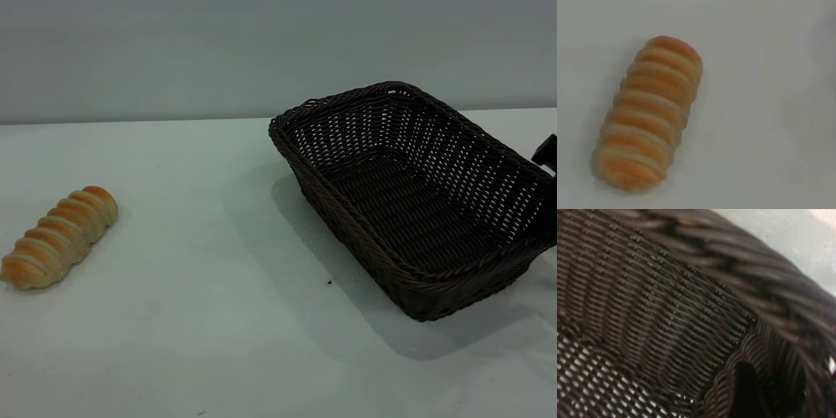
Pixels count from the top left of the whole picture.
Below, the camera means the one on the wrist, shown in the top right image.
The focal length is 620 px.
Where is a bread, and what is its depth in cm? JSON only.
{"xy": [647, 114], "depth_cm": 50.6}
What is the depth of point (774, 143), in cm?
55.3
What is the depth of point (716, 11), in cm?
60.2
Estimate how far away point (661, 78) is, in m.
0.520
